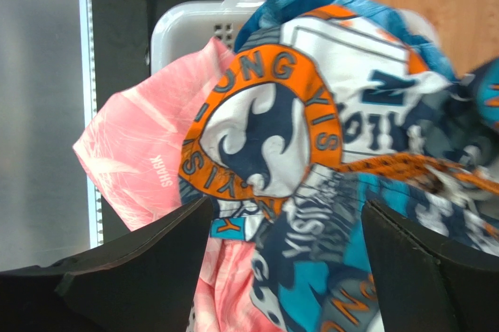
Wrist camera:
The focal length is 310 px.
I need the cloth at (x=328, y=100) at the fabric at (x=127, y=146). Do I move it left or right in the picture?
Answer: left
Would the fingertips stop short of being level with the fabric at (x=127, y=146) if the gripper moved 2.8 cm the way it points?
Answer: yes
